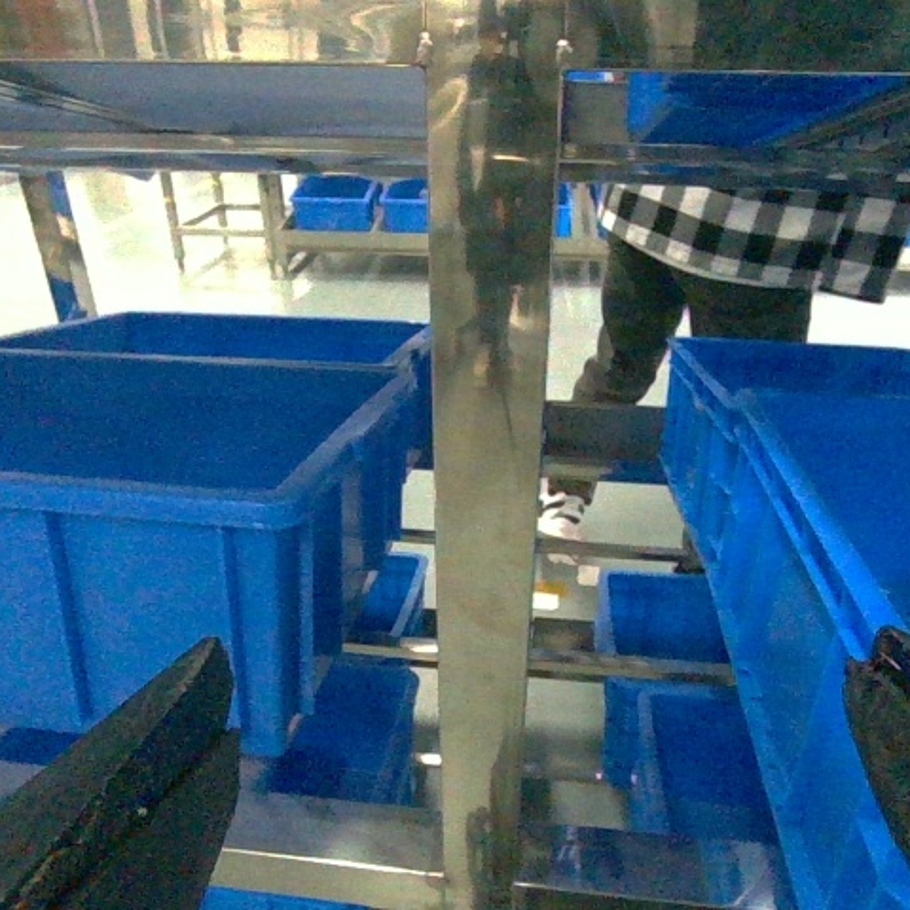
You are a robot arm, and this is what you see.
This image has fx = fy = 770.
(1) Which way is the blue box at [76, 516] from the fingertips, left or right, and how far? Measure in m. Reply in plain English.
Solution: The lateral move that lines the hand up with the blue box at [76, 516] is 0.221 m left.
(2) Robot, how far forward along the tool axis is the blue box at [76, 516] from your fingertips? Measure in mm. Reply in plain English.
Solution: Along where the gripper points, the separation between its tips and the blue box at [76, 516] is 262 mm.
